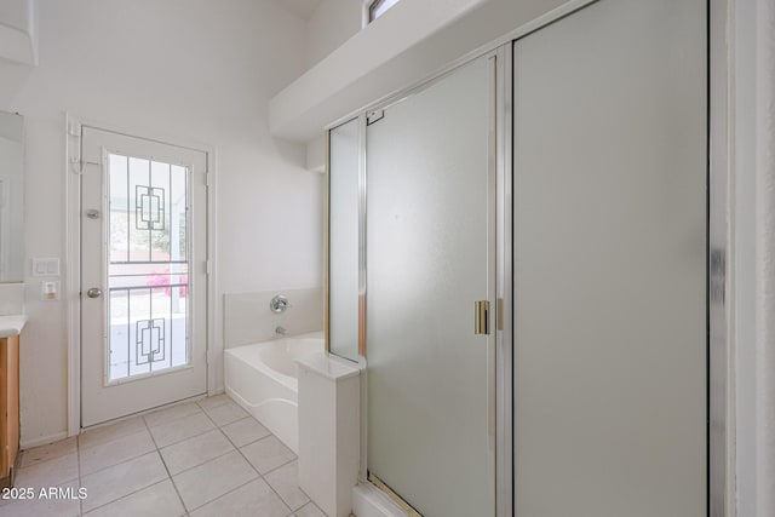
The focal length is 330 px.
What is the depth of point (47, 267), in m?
2.084
